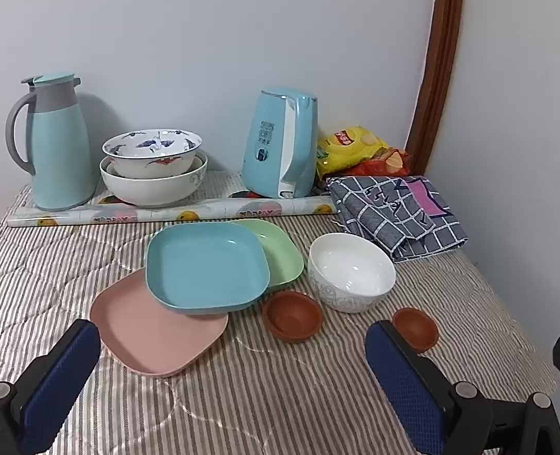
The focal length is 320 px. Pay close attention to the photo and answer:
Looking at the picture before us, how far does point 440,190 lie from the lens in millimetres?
790

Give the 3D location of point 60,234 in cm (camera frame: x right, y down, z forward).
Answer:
(-35.3, 1.1, 42.6)

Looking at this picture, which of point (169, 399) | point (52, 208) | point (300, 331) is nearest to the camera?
point (169, 399)

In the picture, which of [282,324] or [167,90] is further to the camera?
[167,90]

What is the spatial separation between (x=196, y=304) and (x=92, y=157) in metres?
0.446

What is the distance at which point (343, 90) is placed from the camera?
27.25 inches

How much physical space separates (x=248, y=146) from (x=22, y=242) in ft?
1.474

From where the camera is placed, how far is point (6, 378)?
223 millimetres

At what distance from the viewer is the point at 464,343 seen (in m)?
0.395

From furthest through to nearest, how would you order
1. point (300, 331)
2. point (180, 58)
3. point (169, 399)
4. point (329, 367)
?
point (180, 58), point (300, 331), point (329, 367), point (169, 399)

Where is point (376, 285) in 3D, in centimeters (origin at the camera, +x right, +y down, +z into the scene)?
(13.5, 7.9, 42.2)

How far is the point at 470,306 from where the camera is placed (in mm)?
468

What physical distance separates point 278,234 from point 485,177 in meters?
0.535

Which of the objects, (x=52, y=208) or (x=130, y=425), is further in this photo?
(x=52, y=208)

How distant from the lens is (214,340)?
0.311 meters

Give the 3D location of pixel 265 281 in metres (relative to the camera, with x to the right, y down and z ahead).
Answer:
(-0.016, 0.061, 0.354)

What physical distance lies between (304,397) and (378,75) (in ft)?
2.334

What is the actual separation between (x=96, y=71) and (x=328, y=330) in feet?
1.988

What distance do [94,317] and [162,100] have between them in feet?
1.471

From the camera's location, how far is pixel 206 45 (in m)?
0.540

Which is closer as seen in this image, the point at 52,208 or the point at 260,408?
the point at 260,408

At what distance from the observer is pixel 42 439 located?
2.04 inches

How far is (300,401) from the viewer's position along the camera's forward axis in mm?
298
